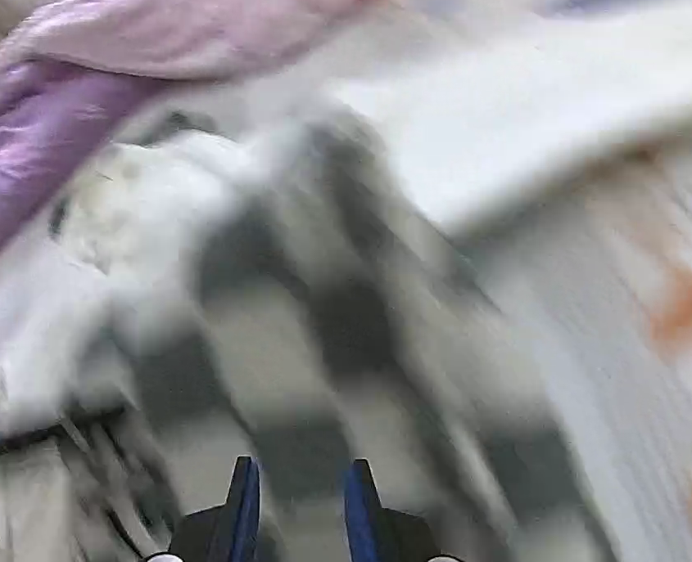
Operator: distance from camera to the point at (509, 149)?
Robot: 13.4 in
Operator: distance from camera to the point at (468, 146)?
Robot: 14.5 in
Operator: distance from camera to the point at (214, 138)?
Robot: 21.0 in
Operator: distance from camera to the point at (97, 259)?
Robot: 21.3 in
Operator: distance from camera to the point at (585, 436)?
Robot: 9.7 in
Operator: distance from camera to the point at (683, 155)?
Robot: 11.5 in
